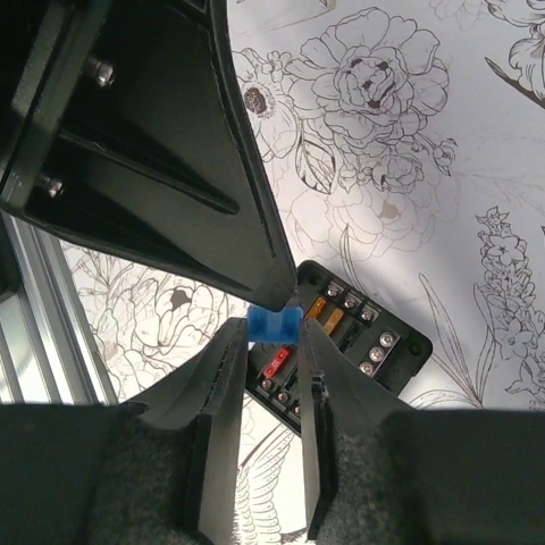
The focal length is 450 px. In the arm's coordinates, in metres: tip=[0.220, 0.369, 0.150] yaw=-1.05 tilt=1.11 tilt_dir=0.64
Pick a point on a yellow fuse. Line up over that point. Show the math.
Yellow fuse: at (337, 315)
Going straight down, the gripper lands at: (261, 329)
Error right in the image ≈ 0.015 m
Error up in the image ≈ 0.018 m
Image right, in the arm's axes = (cos(yaw), sin(yaw)) = (cos(-1.05), sin(-1.05)) = (0.498, -0.867)
Image up, in the arm's axes = (-sin(yaw), cos(yaw)) = (0.867, 0.498)
Move = error right × image right + error up × image up = 0.015 × (0.498, -0.867) + 0.018 × (0.867, 0.498) = (0.023, -0.004) m
Target = tip + move = (0.220, 0.369) + (0.023, -0.004) = (0.243, 0.365) m
Length of the move = √(0.023² + (-0.004)²) = 0.023 m
Lined up before moving (within 0.02 m)? 0.023 ≥ 0.02, so no
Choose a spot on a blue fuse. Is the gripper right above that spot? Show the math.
Blue fuse: at (271, 328)
Going straight down, the gripper lands at: (261, 329)
Error right in the image ≈ 0.004 m
Error up in the image ≈ 0.000 m
Image right, in the arm's axes = (cos(yaw), sin(yaw)) = (cos(-1.05), sin(-1.05)) = (0.498, -0.867)
Image up, in the arm's axes = (-sin(yaw), cos(yaw)) = (0.867, 0.498)
Move = error right × image right + error up × image up = 0.004 × (0.498, -0.867) + 0.000 × (0.867, 0.498) = (0.002, -0.003) m
Target = tip + move = (0.220, 0.369) + (0.002, -0.003) = (0.222, 0.366) m
Length of the move = √(0.002² + (-0.003)²) = 0.004 m
Lined up (within 0.02 m)? 0.004 < 0.02, so yes
